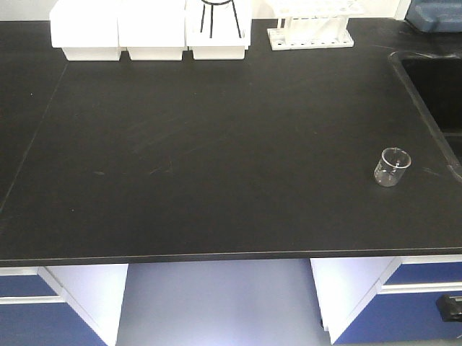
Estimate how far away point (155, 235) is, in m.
0.584
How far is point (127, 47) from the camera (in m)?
0.871
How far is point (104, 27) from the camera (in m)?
1.000
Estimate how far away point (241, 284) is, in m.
1.329
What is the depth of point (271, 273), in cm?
134.4
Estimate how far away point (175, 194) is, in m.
0.637
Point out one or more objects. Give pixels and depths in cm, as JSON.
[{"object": "clear glass beaker", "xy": [388, 171], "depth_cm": 66.2}, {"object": "white test tube rack", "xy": [302, 24], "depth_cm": 93.3}, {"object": "blue plastic drying rack", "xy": [432, 16], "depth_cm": 96.9}]
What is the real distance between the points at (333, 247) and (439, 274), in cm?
30.0
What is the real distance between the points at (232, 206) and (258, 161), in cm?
11.8
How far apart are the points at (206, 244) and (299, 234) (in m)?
0.155
